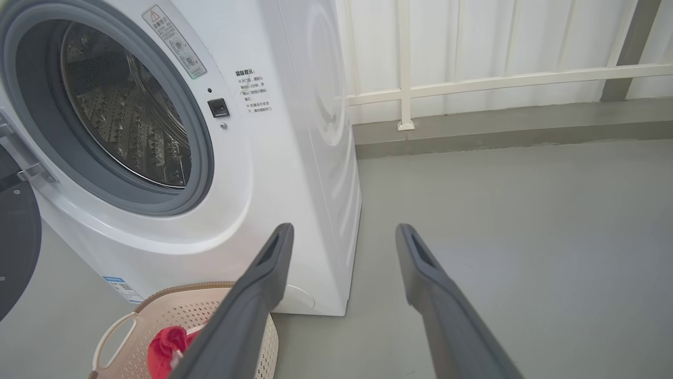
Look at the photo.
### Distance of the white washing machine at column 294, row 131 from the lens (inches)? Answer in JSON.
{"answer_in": 11.7}

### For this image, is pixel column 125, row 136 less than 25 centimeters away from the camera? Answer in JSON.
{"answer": false}

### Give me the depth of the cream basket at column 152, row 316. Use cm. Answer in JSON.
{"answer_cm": 48.2}

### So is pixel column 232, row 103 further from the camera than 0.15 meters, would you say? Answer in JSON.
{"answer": true}

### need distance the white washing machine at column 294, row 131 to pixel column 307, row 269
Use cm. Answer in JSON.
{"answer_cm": 23.8}

